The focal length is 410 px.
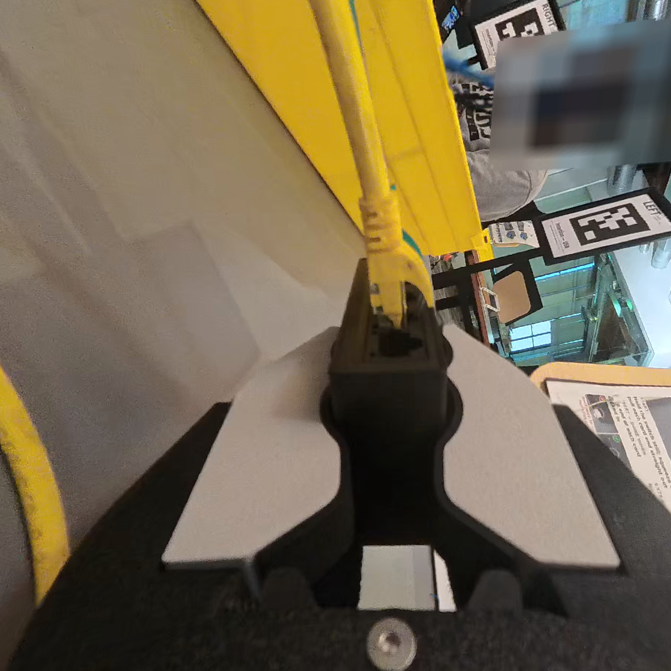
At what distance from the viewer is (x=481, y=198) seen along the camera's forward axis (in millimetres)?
1113

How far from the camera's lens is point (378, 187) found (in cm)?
8.5

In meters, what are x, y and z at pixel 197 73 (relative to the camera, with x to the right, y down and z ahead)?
(-0.059, -0.117, 0.202)

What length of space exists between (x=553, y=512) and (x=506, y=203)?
47.29 inches

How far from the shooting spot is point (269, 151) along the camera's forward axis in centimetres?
24.9

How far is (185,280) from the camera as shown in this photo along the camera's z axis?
0.161m

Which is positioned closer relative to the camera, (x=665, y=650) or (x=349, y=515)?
(x=665, y=650)

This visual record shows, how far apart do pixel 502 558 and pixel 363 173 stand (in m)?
0.075

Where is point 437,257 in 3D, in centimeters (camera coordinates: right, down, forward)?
(36.3, -27.0, 139.7)

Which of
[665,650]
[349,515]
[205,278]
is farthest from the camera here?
[205,278]

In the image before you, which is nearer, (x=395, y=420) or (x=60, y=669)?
(x=60, y=669)

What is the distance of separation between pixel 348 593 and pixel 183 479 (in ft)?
0.185

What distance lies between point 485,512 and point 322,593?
5.7 centimetres

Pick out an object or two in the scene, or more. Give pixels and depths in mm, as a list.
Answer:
- yellow bin (250,33): 222 mm
- black switch (387,354): 88 mm
- yellow plug (385,275): 92 mm

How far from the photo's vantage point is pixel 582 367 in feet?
1.283

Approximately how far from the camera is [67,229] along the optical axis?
125 mm

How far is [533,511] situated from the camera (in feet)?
0.208

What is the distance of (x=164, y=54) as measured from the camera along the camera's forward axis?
0.184 m
